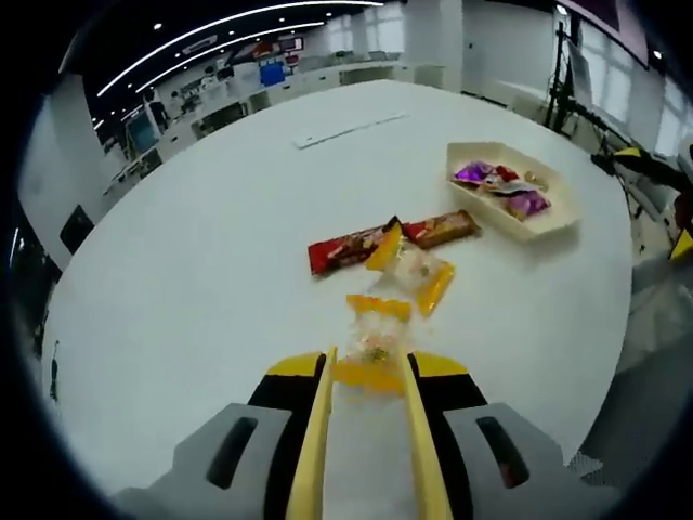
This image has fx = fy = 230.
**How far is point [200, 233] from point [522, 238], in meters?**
0.41

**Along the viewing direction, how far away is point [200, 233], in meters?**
0.27

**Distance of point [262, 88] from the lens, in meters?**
1.63

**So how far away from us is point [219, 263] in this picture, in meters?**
0.23

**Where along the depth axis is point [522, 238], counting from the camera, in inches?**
8

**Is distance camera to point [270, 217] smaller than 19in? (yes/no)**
Yes

